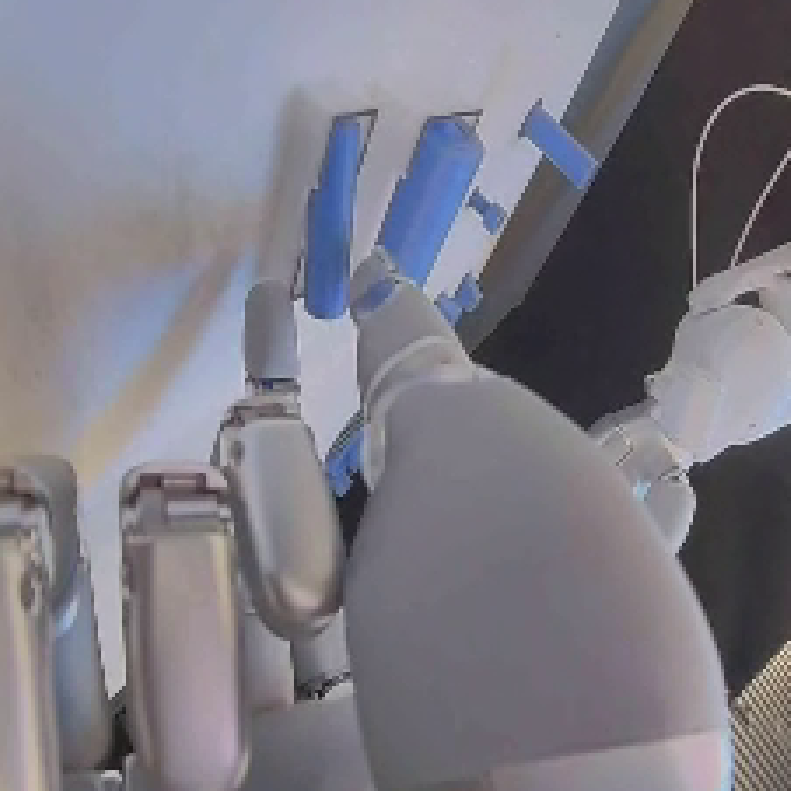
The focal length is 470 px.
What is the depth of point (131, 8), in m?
0.064
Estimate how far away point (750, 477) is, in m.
0.789
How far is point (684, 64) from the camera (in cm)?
49.8
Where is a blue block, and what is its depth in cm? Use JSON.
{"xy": [439, 173], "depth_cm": 13.7}
